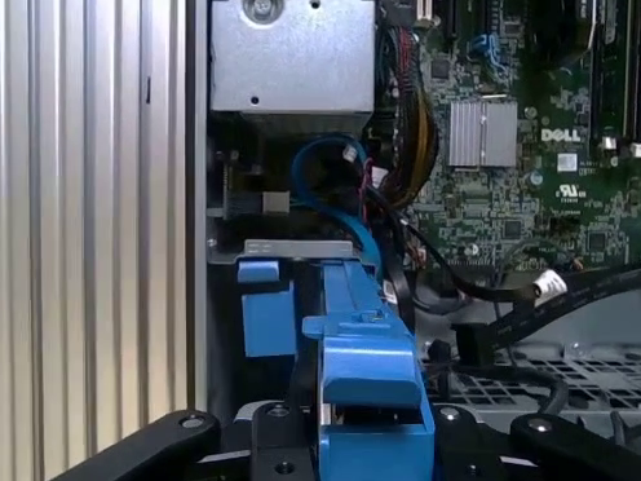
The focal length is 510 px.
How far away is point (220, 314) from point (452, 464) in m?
0.147

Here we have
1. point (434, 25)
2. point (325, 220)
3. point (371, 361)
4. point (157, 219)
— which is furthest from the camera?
point (157, 219)

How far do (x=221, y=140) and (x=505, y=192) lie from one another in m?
0.207

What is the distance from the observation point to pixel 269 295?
8.25 inches

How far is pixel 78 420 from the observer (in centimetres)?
37.1

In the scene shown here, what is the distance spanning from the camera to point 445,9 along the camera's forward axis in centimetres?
32.5

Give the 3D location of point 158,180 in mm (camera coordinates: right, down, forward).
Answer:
(-115, -43, 357)

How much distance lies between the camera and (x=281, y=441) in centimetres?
10.1

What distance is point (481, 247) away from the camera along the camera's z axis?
34.5 centimetres

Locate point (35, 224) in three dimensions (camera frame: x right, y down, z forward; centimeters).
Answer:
(-20.3, -1.2, 35.7)

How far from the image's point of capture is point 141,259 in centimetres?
36.2

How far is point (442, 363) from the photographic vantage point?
285 millimetres

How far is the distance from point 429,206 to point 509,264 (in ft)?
0.221

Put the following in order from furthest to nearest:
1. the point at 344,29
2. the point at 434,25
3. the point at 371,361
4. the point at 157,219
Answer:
1. the point at 157,219
2. the point at 434,25
3. the point at 344,29
4. the point at 371,361

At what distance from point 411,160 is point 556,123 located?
131 millimetres

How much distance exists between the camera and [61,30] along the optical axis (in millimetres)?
346

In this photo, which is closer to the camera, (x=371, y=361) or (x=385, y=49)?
(x=371, y=361)

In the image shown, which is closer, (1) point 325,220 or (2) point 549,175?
(1) point 325,220

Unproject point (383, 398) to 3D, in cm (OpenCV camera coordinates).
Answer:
(1.3, 3.2, 10.4)

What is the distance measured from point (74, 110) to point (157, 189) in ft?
0.262

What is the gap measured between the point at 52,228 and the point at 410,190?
0.253 metres

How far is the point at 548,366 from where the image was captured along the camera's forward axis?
0.346 m

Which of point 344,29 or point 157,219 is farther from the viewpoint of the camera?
point 157,219
